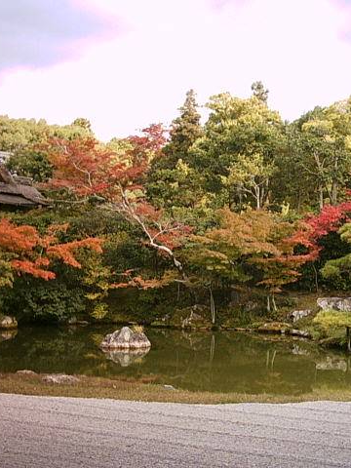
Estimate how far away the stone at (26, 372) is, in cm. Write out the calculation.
Edge pixels: (16, 372), (36, 373)
Actual size ≈ 31.7 cm
Size in the image = √((36 - 16)² + (373 - 372)²) = 20 px
Focal length ≈ 620 px
Depth = focal length × actual size / size in the image = 620 × 31.7 / 20 = 982.7 cm
